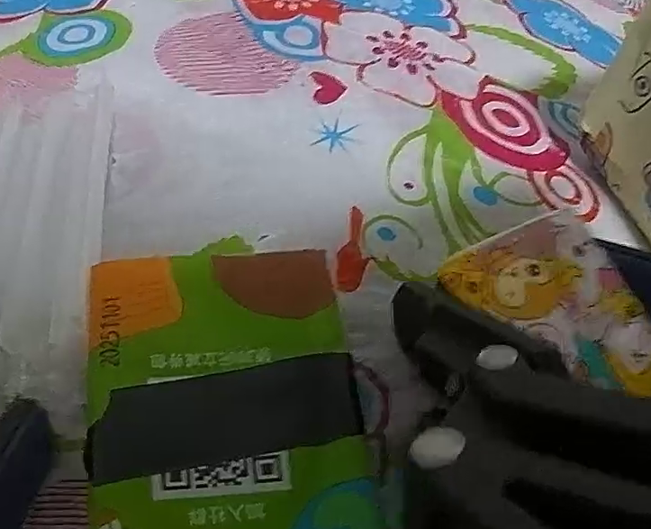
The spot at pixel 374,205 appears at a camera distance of 6.6 in.
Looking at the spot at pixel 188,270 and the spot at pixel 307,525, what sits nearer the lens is the spot at pixel 307,525.
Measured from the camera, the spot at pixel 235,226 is 6.1 in away.
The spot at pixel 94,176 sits 6.2 in from the camera.
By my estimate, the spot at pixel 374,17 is 9.5 in from the camera.
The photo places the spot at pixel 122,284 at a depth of 4.3 in.
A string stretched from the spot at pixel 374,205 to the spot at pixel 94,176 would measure 3.4 in.
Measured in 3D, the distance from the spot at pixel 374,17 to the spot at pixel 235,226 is 5.7 in.
